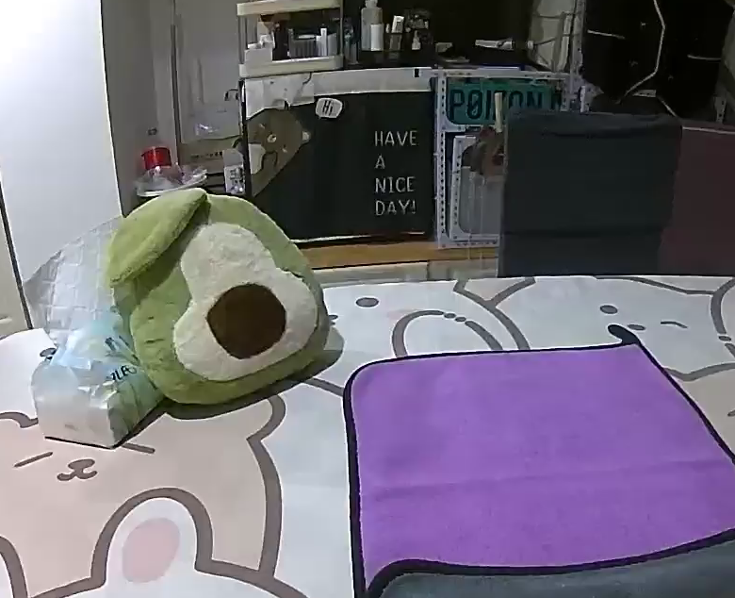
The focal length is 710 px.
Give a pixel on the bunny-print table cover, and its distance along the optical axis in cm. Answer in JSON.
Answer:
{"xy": [40, 547], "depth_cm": 45.0}

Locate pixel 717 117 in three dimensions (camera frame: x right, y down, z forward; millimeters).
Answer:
(1124, -673, 2127)

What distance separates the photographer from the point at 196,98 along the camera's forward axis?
2.542 meters

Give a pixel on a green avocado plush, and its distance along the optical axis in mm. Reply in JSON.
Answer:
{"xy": [209, 302], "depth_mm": 579}

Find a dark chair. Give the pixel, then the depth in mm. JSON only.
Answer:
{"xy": [586, 189], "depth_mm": 1390}

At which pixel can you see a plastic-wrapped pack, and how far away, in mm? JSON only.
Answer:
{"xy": [87, 387], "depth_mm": 539}

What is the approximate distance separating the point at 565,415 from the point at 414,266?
1800 millimetres

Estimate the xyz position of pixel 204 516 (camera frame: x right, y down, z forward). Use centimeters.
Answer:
(-11.8, 14.5, 47.0)

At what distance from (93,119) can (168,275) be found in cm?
176.7

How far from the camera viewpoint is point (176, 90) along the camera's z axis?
8.154 feet

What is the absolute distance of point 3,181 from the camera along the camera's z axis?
7.013 feet

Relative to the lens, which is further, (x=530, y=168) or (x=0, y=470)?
(x=530, y=168)

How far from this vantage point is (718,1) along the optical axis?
191.9 cm

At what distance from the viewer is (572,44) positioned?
6.791 feet

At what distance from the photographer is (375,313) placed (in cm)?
74.4

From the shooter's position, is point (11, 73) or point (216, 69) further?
point (216, 69)

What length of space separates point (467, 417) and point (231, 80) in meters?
2.260

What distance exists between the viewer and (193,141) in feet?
8.284

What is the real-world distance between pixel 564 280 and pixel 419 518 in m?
0.444

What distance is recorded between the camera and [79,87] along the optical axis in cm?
204.1

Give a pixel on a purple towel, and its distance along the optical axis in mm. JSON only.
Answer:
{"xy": [548, 453], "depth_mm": 500}

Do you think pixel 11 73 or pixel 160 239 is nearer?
pixel 160 239
